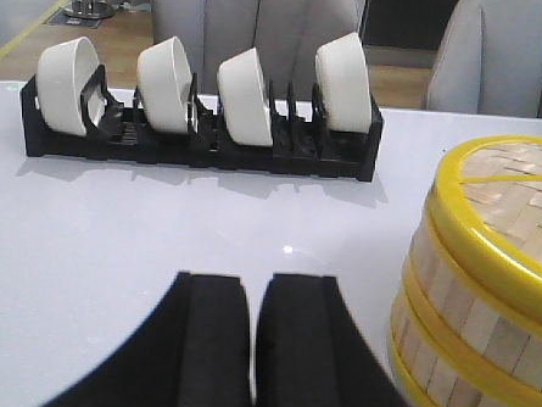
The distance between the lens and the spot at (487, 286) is 355 mm.
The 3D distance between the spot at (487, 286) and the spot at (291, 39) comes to 1187 mm.
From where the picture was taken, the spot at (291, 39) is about 1452 mm away.
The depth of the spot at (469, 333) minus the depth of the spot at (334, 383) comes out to 292 mm.
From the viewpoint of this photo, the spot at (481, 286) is 359 mm away.
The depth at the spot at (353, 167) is 701 mm.
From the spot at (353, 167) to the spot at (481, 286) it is 355 mm.
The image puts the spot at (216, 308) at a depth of 102 mm.
